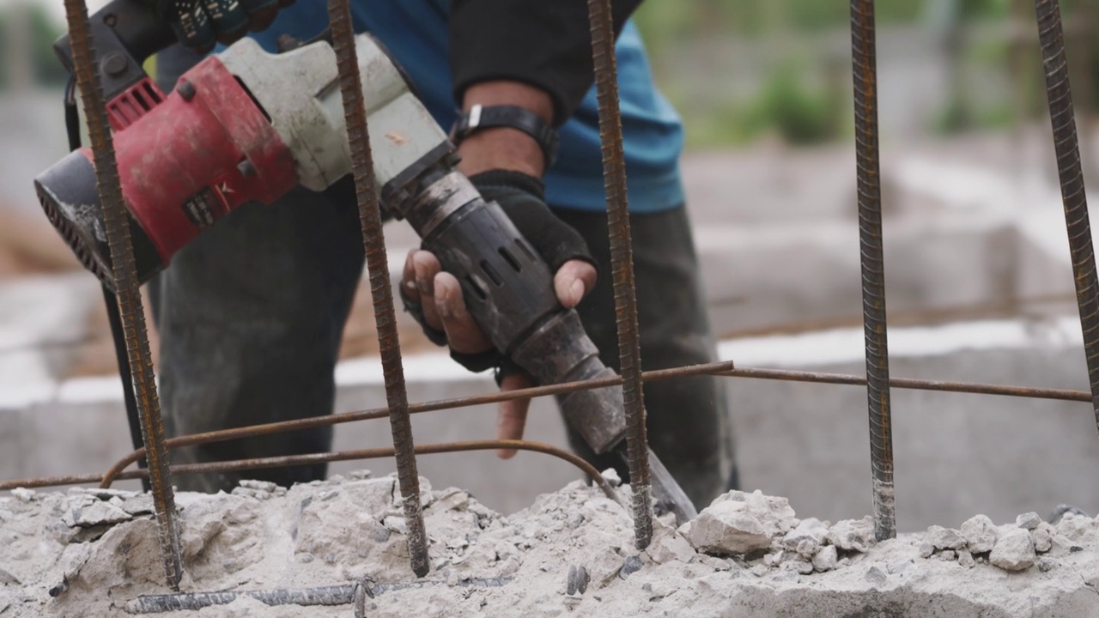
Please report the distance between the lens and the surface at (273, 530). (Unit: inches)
43.3
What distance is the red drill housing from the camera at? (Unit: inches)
46.2
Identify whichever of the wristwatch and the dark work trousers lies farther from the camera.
dark work trousers
